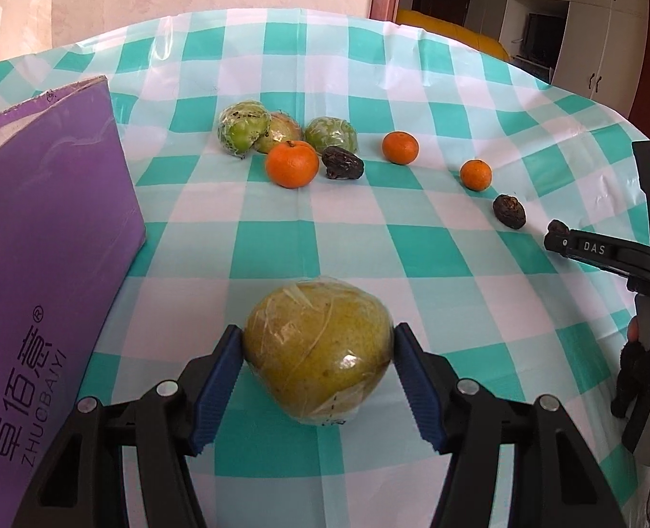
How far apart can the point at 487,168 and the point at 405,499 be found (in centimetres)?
31.6

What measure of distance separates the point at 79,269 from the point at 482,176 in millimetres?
356

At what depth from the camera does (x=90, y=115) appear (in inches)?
3.91

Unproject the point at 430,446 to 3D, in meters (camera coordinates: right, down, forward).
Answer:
(0.051, 0.088, 0.116)

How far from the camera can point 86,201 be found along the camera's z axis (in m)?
0.110

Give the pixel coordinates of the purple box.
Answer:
(33, 248)

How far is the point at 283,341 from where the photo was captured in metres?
0.096

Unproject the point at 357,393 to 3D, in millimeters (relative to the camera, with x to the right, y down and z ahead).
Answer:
(11, 45, 95)

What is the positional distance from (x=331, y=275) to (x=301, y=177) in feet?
0.322

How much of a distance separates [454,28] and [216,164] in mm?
1469

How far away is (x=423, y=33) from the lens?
330 mm

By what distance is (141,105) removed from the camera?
0.284 m

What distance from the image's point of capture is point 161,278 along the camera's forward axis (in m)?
0.168

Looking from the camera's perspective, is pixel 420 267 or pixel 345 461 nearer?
pixel 345 461

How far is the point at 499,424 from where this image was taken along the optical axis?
0.056m

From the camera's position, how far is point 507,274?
0.208m

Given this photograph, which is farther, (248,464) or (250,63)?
(250,63)

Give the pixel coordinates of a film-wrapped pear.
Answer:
[317, 354]

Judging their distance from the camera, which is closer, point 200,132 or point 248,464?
point 248,464
